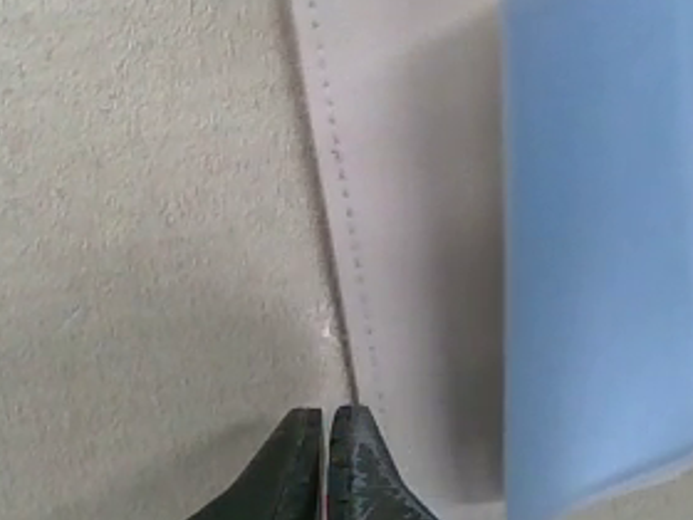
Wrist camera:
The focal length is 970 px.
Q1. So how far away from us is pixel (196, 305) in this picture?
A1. 154 mm

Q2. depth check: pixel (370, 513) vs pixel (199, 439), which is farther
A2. pixel (199, 439)

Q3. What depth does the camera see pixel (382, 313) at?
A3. 163 mm

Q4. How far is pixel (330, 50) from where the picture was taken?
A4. 150 mm

